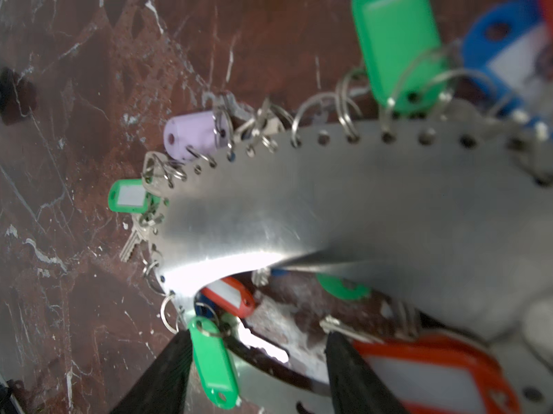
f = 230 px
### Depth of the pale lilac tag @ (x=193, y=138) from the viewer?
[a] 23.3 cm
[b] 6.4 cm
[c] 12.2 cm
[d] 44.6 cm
c

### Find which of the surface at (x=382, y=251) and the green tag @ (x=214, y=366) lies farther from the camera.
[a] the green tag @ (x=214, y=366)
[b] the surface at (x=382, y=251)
a

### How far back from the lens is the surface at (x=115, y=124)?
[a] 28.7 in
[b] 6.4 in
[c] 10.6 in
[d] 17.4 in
b

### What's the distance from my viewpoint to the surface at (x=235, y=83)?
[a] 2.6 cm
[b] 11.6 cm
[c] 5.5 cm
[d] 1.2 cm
b

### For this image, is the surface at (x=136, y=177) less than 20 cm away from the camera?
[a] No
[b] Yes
b

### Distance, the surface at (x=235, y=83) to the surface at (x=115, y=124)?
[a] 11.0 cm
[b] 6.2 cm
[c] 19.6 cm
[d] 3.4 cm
a

